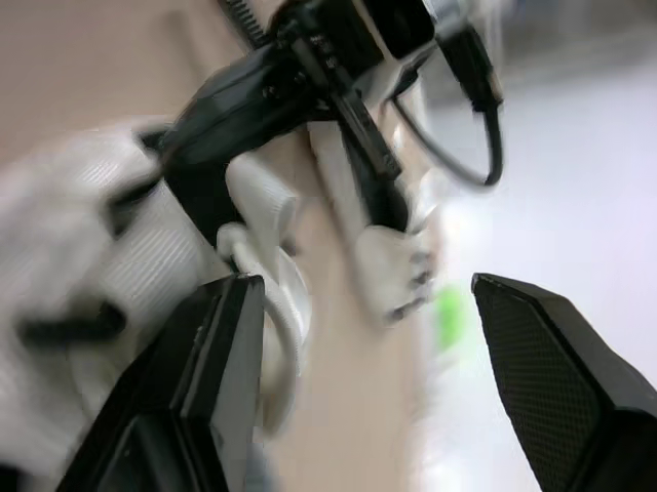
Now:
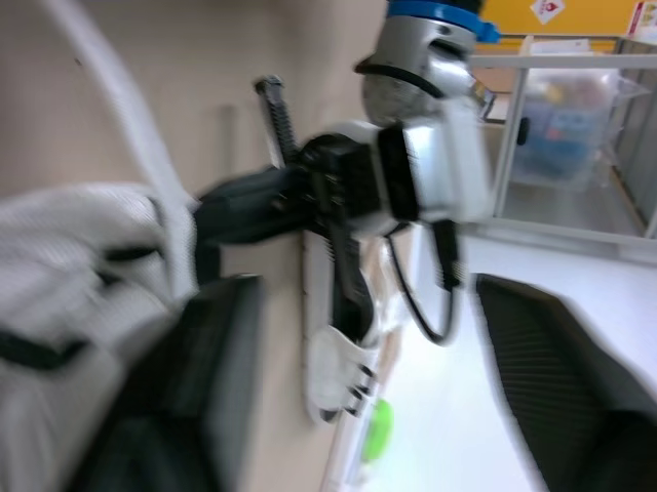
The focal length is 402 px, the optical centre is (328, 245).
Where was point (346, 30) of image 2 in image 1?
out of view
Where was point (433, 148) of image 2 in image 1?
out of view
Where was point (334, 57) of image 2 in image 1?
out of view
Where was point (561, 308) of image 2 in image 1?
on the gripper
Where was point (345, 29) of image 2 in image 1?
out of view
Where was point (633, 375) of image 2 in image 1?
on the gripper
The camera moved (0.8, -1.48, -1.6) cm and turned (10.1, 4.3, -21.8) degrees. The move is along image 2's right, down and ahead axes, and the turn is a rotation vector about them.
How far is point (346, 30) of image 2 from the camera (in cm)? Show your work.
In image 1: out of view, so can't triangulate
Estimated depth ≈ 35.4 cm
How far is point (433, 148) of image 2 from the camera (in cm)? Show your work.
In image 1: out of view, so can't triangulate
Estimated depth ≈ 15.8 cm
